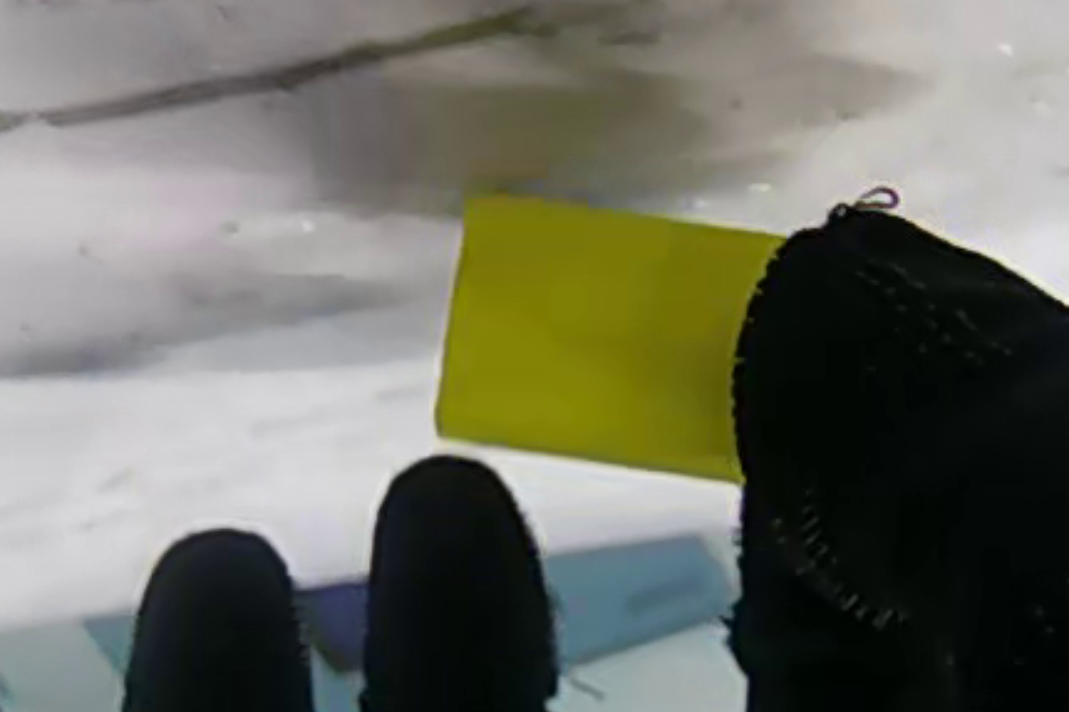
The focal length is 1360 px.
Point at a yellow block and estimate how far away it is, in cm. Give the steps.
Position in the image: (598, 296)
Opposite edges: (588, 457), (625, 215)
Span in the image = sqrt((625 - 588)^2 + (457 - 215)^2) = 245 px
Physical span: about 2.0 cm
Depth = focal length * physical span / span in the image = 1360 * 2.0 / 245 = 11.1 cm
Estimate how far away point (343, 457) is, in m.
0.213
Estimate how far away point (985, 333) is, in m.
0.084
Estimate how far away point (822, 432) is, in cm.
8.6
